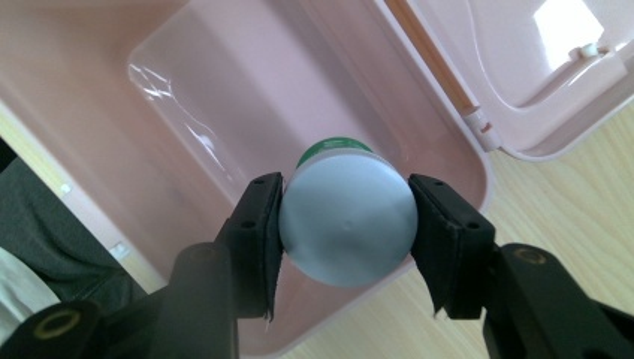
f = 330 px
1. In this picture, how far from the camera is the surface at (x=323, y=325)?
Depth: 16.1 cm.
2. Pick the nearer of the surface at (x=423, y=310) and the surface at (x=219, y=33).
The surface at (x=219, y=33).
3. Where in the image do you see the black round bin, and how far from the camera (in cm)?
This photo doesn't show any black round bin.
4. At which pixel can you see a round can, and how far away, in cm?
(x=344, y=220), 8.8 cm
